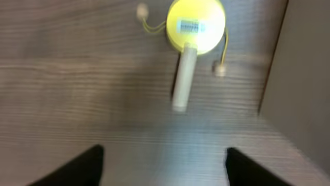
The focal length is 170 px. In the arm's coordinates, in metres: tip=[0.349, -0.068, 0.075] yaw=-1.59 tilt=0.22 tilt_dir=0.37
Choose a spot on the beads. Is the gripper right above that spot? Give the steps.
Beads: pixel (221, 69)
Going straight down, the gripper lands at: (171, 106)
Error right in the image ≈ 0.046 m
Error up in the image ≈ 0.040 m
Image right, in the arm's axes = (cos(yaw), sin(yaw)) = (cos(-1.59), sin(-1.59)) = (-0.019, -1.000)
Image up, in the arm's axes = (-sin(yaw), cos(yaw)) = (1.000, -0.019)
Move = error right × image right + error up × image up = 0.046 × (-0.019, -1.000) + 0.040 × (1.000, -0.019) = (0.039, -0.047) m
Goal = tip + move = (0.349, -0.068) + (0.039, -0.047) = (0.388, -0.115) m
Length of the move = √(0.039² + (-0.047)²) = 0.061 m
Lined up (within 0.02 m)? 0.061 ≥ 0.02, so no
